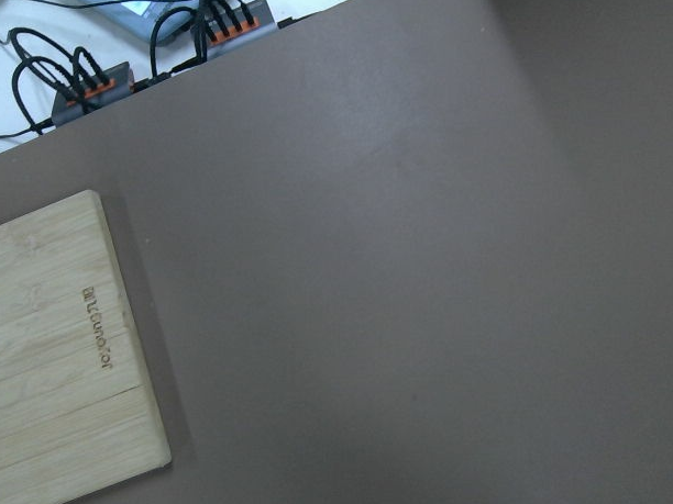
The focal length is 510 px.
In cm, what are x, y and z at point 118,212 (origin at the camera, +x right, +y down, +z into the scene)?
(-19.4, -3.5, 45.3)

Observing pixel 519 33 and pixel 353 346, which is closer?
pixel 353 346

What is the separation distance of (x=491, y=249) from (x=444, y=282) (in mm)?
46

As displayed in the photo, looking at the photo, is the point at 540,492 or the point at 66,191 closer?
the point at 540,492

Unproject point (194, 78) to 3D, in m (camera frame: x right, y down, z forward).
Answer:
(-0.131, -0.160, 0.467)

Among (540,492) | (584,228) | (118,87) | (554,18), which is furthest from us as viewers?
(118,87)

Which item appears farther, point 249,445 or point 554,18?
point 554,18

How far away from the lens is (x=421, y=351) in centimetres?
40.1

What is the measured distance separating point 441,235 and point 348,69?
170 mm

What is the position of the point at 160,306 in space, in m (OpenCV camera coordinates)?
(-0.150, 0.047, 0.433)

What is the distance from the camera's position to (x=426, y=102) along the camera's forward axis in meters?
0.437

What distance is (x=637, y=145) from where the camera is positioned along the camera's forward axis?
1.340 ft

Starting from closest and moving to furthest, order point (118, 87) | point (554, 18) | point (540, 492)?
point (540, 492), point (554, 18), point (118, 87)

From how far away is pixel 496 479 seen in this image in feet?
1.242

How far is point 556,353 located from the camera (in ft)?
1.276

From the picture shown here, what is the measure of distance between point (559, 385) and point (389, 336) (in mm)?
133

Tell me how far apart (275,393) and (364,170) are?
199 millimetres

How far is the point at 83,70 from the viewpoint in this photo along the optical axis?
1.768ft

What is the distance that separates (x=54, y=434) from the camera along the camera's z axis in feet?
1.336

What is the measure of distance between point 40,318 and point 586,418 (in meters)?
0.442

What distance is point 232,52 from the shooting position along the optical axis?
46.7 centimetres

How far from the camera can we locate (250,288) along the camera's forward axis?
427 mm

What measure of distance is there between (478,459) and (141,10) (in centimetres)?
57.3
